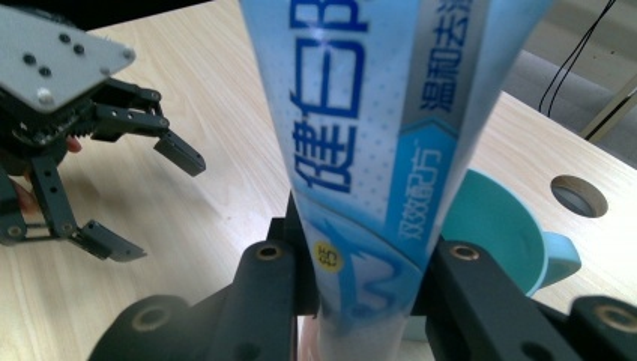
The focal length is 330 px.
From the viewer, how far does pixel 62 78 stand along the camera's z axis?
164mm

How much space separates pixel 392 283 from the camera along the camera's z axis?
6.8 cm

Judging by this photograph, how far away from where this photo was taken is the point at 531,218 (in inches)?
6.78

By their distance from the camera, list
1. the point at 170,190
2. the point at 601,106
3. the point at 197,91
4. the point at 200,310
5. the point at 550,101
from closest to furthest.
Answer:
the point at 200,310 → the point at 170,190 → the point at 197,91 → the point at 601,106 → the point at 550,101

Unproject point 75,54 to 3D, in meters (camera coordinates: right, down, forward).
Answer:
(-0.125, -0.065, 0.168)

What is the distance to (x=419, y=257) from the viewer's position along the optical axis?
0.065 meters

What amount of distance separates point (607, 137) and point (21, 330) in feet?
5.745

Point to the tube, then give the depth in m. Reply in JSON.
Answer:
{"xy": [376, 113], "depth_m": 0.046}

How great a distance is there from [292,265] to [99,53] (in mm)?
175

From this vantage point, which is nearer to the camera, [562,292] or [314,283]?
[314,283]

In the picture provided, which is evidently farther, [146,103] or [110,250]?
[146,103]

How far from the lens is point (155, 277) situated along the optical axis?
24.3 cm

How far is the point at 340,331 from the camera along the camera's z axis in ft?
0.266

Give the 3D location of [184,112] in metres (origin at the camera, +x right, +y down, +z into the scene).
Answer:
(-0.148, -0.075, 0.360)

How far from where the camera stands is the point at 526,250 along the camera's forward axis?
0.565 ft

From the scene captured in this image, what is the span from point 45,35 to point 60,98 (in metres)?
0.030

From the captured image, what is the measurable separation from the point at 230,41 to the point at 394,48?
0.471m

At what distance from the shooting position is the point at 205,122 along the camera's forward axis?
351 millimetres
